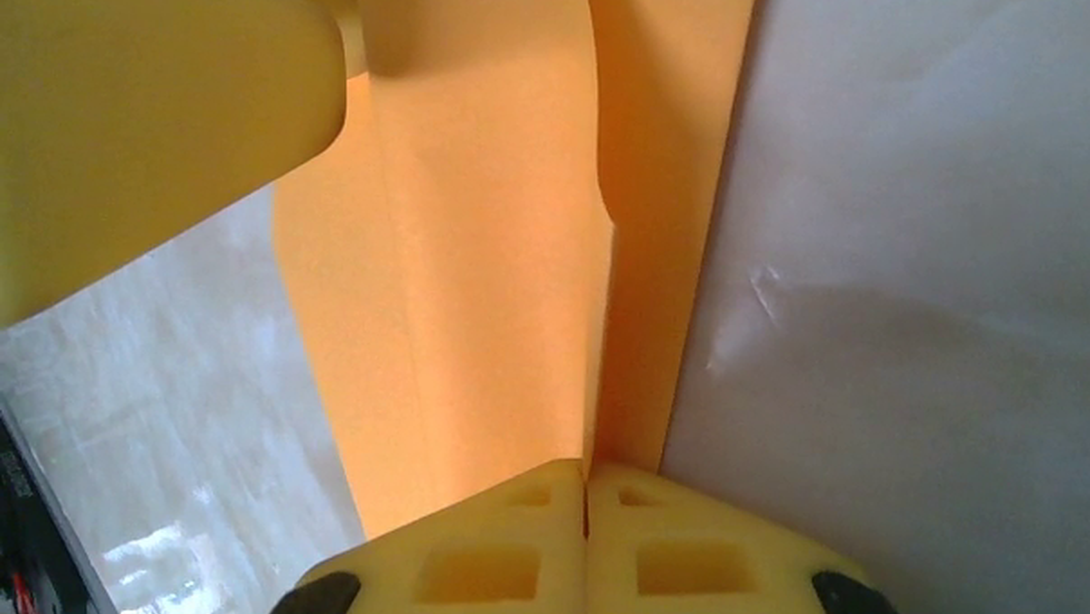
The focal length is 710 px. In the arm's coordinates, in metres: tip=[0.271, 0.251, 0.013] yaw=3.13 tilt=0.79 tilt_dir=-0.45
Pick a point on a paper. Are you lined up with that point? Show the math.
Paper: pixel (470, 241)
Spot straight below the gripper: (596, 490)
Gap right in the image ≈ -0.018 m
Gap up in the image ≈ 0.033 m
Image right, in the arm's axes = (cos(yaw), sin(yaw)) = (cos(3.13), sin(3.13)) = (-1.000, 0.012)
Image up, in the arm's axes = (-sin(yaw), cos(yaw)) = (-0.012, -1.000)
Move = gap right × image right + gap up × image up = -0.018 × (-1.000, 0.012) + 0.033 × (-0.012, -1.000) = (0.018, -0.033) m
Goal = tip + move = (0.271, 0.251) + (0.018, -0.033) = (0.289, 0.218) m
Length of the move = √(0.018² + (-0.033)²) = 0.038 m
Lined up (within 0.02 m)? 0.038 ≥ 0.02, so no
